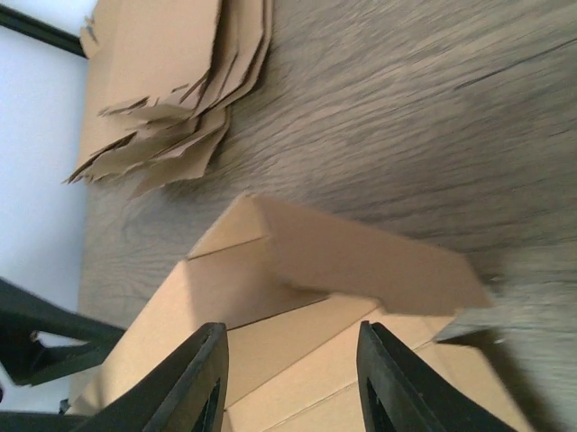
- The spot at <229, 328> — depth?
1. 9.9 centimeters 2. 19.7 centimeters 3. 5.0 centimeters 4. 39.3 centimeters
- 1
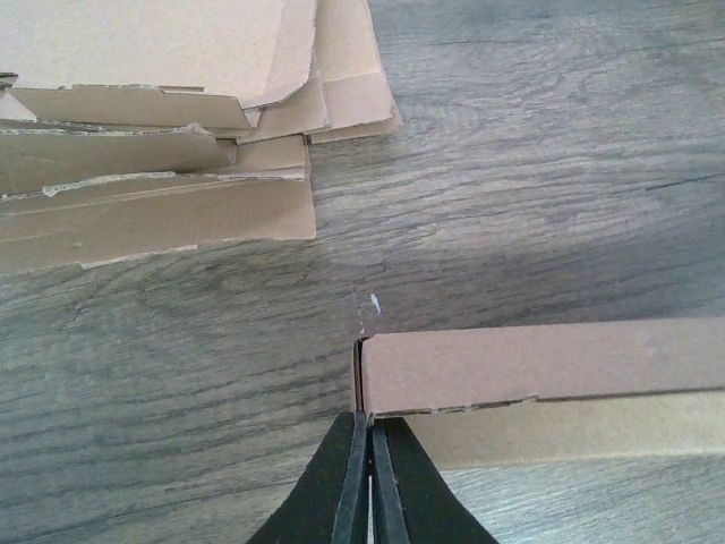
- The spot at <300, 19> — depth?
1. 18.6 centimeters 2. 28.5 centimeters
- 2
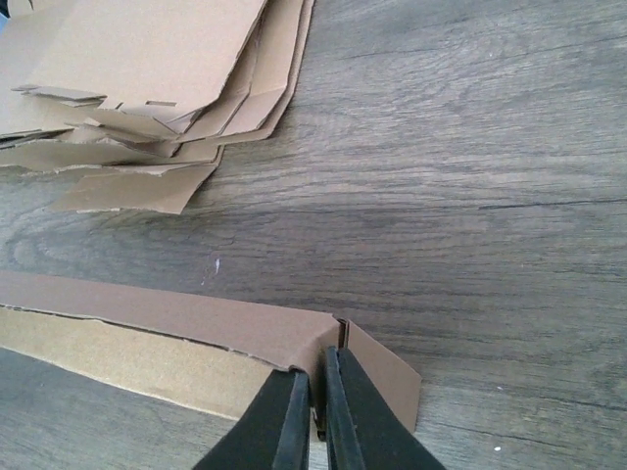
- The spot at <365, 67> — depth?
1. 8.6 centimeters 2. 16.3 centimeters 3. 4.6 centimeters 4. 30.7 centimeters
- 4
